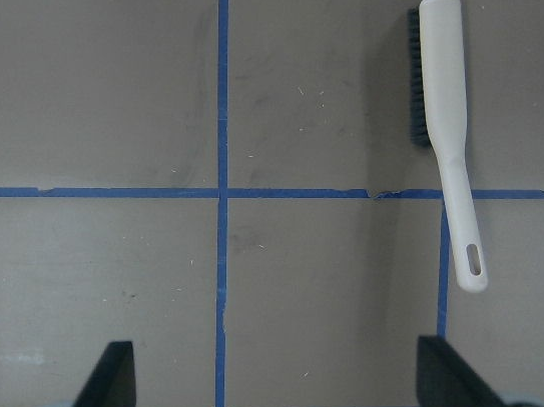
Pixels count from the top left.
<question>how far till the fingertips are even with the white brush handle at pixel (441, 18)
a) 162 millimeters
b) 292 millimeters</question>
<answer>b) 292 millimeters</answer>
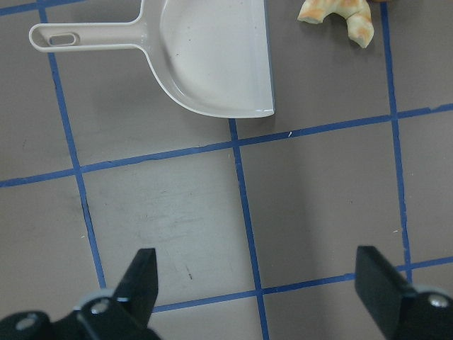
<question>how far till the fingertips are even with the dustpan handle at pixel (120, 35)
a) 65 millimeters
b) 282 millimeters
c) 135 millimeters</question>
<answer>b) 282 millimeters</answer>
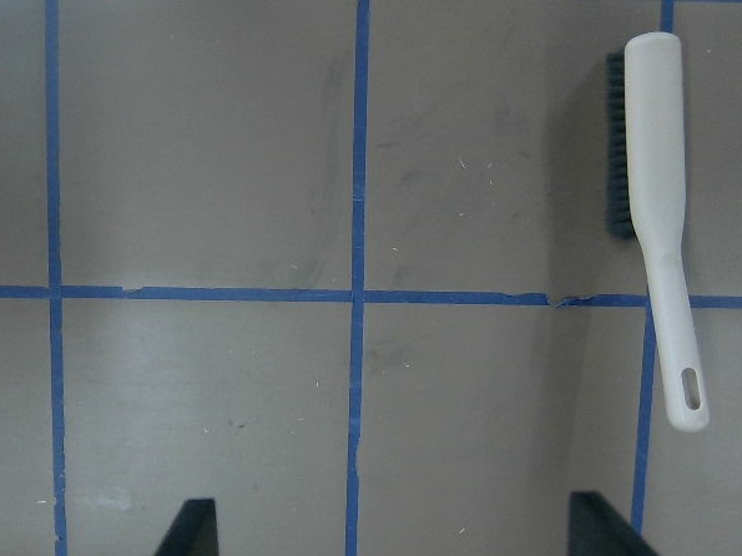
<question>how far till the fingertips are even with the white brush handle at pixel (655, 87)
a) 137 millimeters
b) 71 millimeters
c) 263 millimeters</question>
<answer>c) 263 millimeters</answer>
